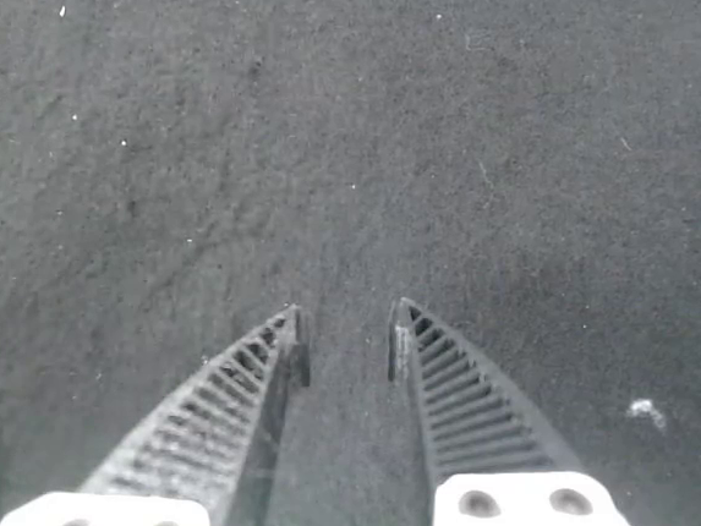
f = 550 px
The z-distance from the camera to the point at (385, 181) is 0.187 m.
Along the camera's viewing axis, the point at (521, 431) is 0.086 m out.
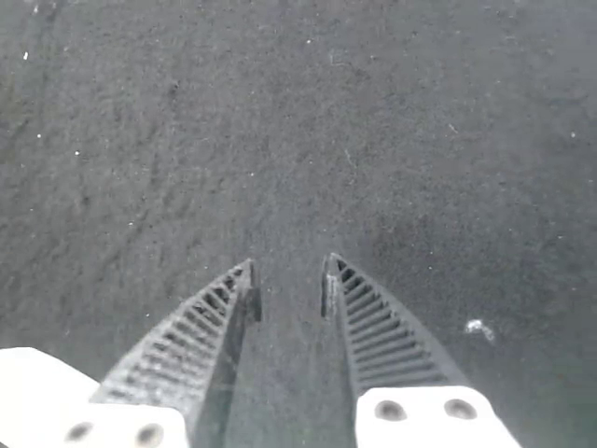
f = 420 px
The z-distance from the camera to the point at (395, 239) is 0.177 m.
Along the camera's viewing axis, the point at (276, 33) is 0.204 m out.
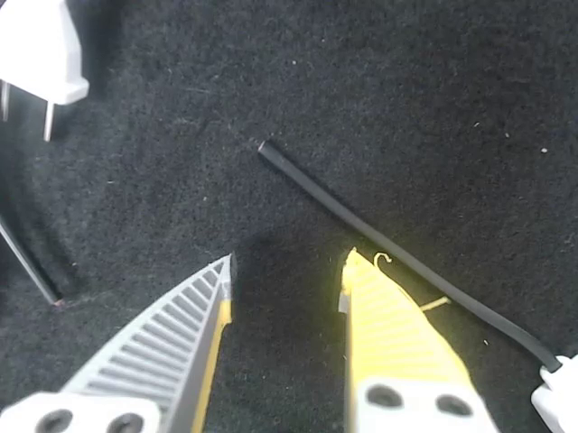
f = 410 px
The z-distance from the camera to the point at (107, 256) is 0.128 m.
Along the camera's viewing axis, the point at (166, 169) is 0.125 m out.
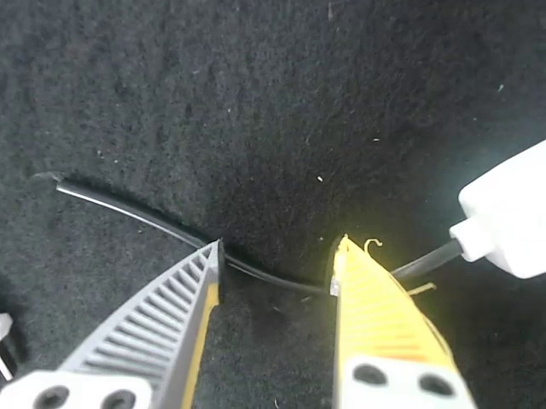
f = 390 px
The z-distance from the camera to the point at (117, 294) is 0.127 m.
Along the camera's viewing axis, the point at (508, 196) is 0.105 m out.
